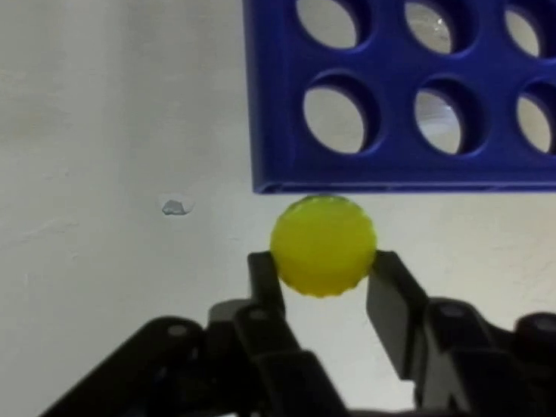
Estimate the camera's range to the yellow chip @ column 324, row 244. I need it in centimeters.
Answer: around 16.5 centimeters
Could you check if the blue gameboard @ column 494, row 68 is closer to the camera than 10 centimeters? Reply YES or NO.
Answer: NO
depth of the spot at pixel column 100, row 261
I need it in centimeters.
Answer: around 28.6 centimeters
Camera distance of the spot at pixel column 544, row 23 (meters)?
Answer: around 0.193 meters
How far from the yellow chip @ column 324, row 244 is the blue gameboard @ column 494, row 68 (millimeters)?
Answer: around 77 millimeters
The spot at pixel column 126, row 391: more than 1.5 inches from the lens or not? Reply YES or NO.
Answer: YES
